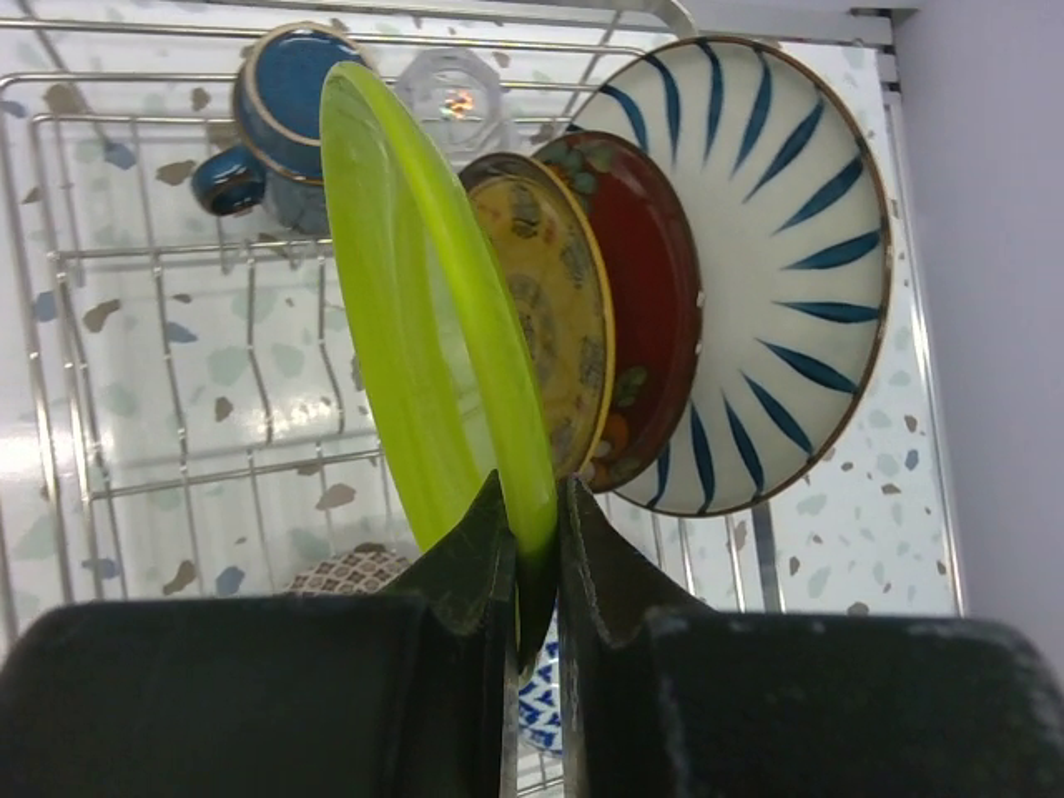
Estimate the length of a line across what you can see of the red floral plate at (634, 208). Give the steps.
Physical span ≈ 13.5 cm
Opposite edges: (603, 133), (658, 453)
Span in pixels = sqrt((658 - 603)^2 + (453 - 133)^2) = 325 px
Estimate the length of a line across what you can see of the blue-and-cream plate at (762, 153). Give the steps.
Physical span ≈ 18.2 cm
Opposite edges: (714, 36), (772, 495)
Span in pixels = sqrt((772 - 714)^2 + (495 - 36)^2) = 463 px
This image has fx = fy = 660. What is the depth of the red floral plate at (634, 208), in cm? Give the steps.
Distance from the camera = focal length * physical span / span in pixels = 660 * 13.5 / 325 = 27.4 cm
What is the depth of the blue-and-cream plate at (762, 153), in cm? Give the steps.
Distance from the camera = focal length * physical span / span in pixels = 660 * 18.2 / 463 = 25.9 cm
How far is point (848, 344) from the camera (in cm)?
23.3
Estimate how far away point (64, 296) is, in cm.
30.9
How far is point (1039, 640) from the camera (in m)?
0.48
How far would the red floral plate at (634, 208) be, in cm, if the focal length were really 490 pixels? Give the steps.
Distance from the camera = focal length * physical span / span in pixels = 490 * 13.5 / 325 = 20.4 cm
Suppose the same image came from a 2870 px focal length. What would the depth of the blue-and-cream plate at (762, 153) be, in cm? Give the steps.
Distance from the camera = focal length * physical span / span in pixels = 2870 * 18.2 / 463 = 112.8 cm
